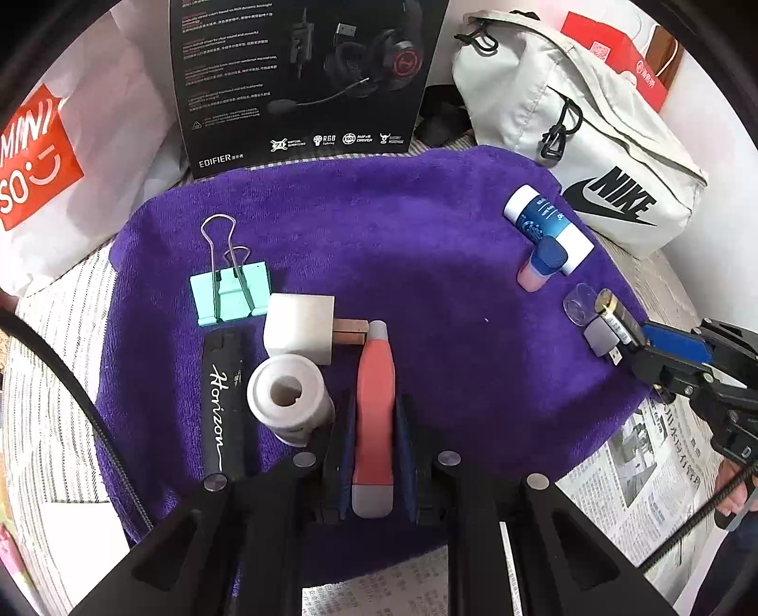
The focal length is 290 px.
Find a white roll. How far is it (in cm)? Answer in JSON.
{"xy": [288, 396], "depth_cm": 10.8}
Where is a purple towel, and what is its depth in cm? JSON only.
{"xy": [411, 242], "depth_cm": 18.2}
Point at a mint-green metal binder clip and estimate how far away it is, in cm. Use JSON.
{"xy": [232, 294], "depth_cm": 13.2}
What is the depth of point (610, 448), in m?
0.138
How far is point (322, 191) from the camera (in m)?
0.172
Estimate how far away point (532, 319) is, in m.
0.169
